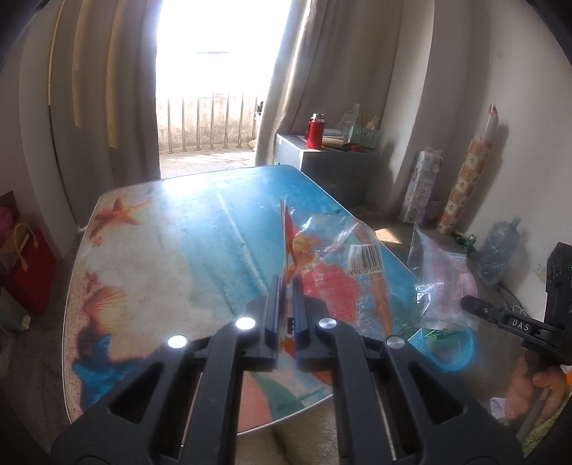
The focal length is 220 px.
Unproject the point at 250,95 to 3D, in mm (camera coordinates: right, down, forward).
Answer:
(-380, -1334, 1919)

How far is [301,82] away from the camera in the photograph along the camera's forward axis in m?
1.071

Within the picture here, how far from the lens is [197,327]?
23.8 cm

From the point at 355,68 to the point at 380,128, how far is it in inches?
18.60

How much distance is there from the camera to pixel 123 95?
669mm

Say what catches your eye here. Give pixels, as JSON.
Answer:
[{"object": "orange wrapper", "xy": [332, 271]}]

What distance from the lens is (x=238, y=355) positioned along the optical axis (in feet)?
0.209

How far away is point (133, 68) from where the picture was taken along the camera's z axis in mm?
604

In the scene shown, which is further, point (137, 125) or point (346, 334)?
point (137, 125)

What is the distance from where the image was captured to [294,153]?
1.130 m

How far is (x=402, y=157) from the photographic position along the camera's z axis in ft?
4.095

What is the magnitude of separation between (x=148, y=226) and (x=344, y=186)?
115.8 cm

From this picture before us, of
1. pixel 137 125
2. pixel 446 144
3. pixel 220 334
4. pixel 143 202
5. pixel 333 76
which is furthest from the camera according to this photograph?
pixel 446 144

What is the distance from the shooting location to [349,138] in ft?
4.018

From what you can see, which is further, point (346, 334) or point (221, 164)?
point (221, 164)

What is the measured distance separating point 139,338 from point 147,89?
98.3 centimetres

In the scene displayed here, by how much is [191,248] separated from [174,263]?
42 mm

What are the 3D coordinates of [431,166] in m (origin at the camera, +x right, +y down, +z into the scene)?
(0.954, -0.399, 1.192)
